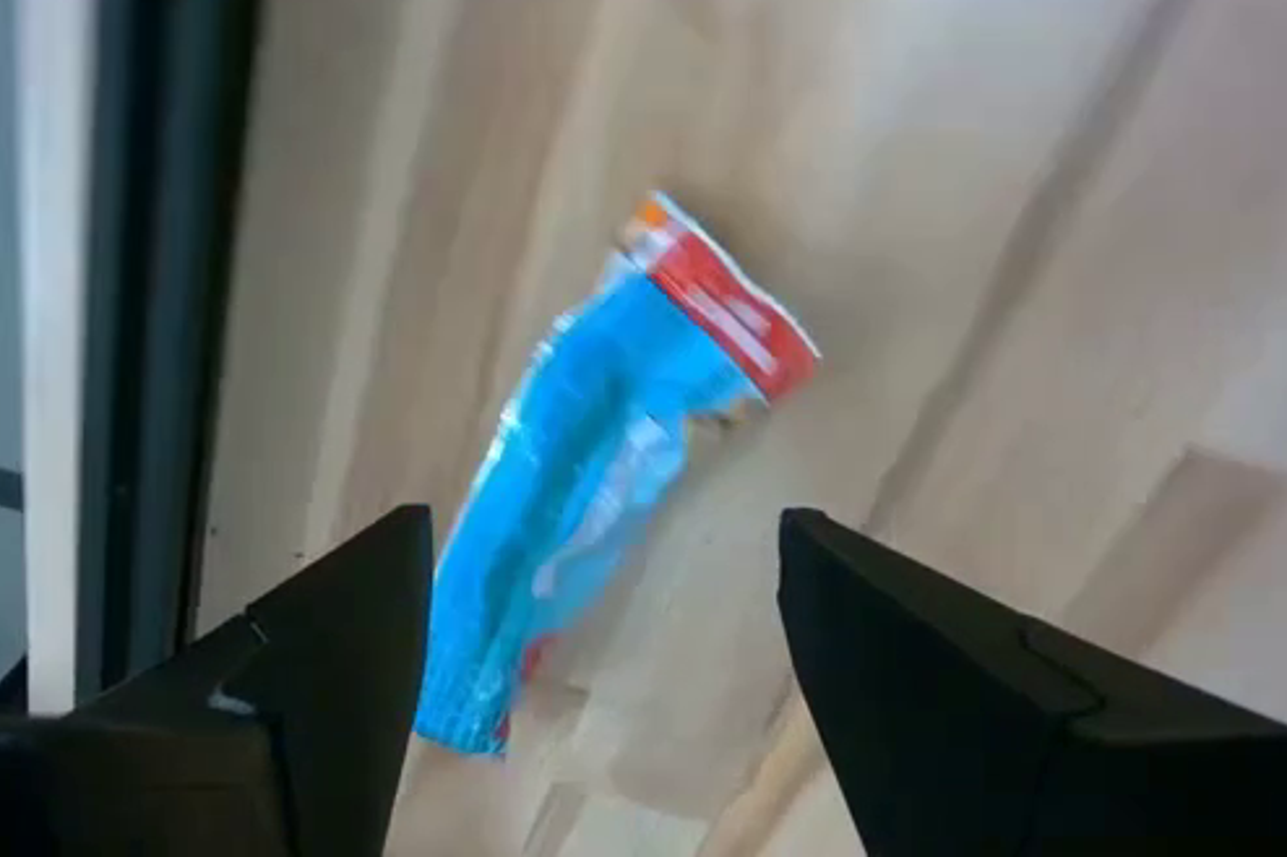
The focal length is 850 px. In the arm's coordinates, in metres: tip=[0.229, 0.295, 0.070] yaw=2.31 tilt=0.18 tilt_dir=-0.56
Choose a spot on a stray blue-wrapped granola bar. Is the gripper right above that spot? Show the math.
Stray blue-wrapped granola bar: at (681, 347)
Spot straight below the gripper: (629, 415)
Gap right in the image ≈ 0.009 m
Gap up in the image ≈ 0.014 m
Image right, in the arm's axes = (cos(yaw), sin(yaw)) = (cos(2.31), sin(2.31)) = (-0.674, 0.739)
Image up, in the arm's axes = (-sin(yaw), cos(yaw)) = (-0.739, -0.674)
Move = gap right × image right + gap up × image up = 0.009 × (-0.674, 0.739) + 0.014 × (-0.739, -0.674) = (-0.016, -0.003) m
Target = tip + move = (0.229, 0.295) + (-0.016, -0.003) = (0.213, 0.292) m
Distance to move = √((-0.016)² + (-0.003)²) = 0.016 m
Lined up (within 0.02 m)? 0.016 < 0.02, so yes
